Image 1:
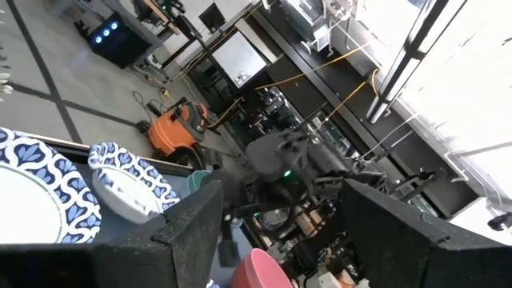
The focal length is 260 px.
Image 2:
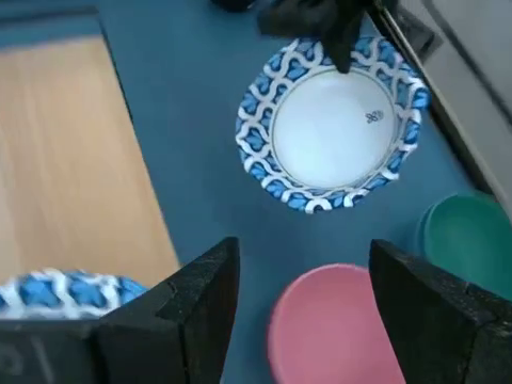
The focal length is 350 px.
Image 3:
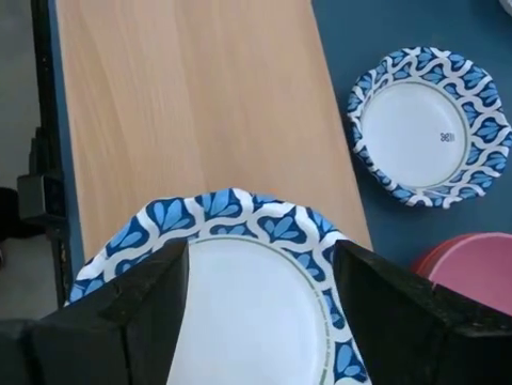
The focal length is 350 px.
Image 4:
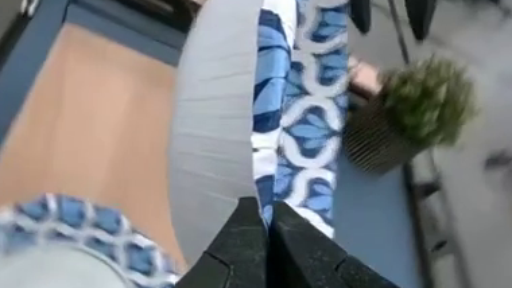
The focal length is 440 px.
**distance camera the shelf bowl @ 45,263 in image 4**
0.30m

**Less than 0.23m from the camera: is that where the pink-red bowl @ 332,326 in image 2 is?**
no

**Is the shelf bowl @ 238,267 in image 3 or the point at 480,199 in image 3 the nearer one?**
the shelf bowl @ 238,267 in image 3

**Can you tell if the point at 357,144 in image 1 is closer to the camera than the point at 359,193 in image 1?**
no

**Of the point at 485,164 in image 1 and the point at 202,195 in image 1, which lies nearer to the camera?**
the point at 202,195 in image 1

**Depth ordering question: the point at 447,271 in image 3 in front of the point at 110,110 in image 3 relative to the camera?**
no

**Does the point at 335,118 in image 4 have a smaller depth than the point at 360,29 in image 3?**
yes

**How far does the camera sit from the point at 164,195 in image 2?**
0.46m

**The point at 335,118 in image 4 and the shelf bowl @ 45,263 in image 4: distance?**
0.23m

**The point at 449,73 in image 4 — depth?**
0.71m

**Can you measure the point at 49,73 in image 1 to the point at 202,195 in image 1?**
2.78m

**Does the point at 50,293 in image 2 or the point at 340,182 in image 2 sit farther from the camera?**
the point at 340,182 in image 2

